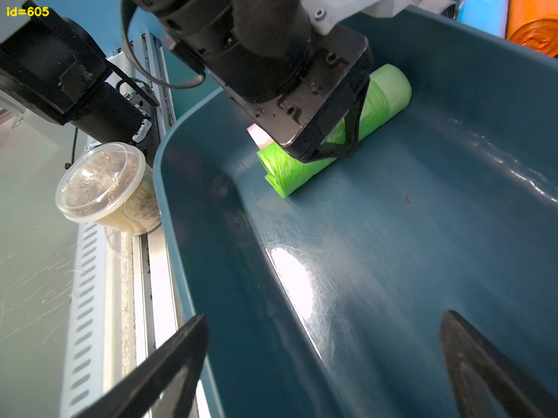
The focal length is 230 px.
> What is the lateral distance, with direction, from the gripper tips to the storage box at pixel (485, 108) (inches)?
right by 5.1 in
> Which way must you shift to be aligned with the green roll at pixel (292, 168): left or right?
left
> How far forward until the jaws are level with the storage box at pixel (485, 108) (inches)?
about 5.3 in
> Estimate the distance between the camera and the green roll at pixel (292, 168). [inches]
about 8.1 in
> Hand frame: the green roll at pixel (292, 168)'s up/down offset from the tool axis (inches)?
up by 0.7 in
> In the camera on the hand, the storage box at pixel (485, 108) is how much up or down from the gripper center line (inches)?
up by 2.6 in
